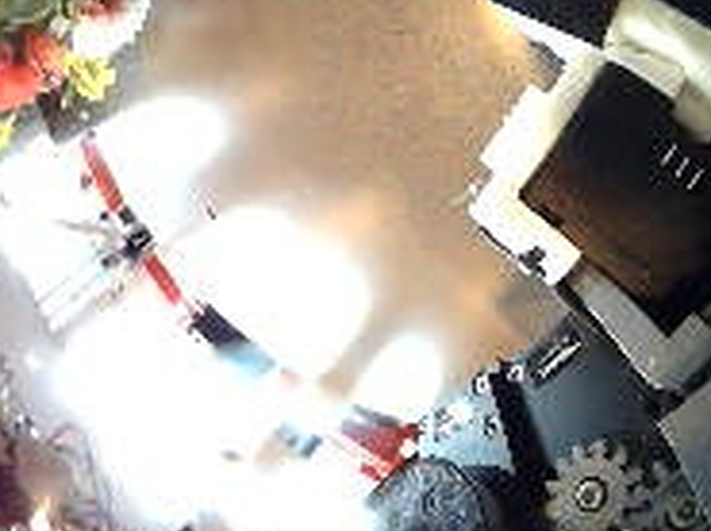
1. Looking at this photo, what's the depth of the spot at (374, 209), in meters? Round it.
0.12m
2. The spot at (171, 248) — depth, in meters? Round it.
0.48m
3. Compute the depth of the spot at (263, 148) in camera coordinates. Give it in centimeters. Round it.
13cm
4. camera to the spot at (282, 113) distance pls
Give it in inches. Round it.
4in
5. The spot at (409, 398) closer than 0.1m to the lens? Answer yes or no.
No
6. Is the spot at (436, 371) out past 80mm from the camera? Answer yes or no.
Yes
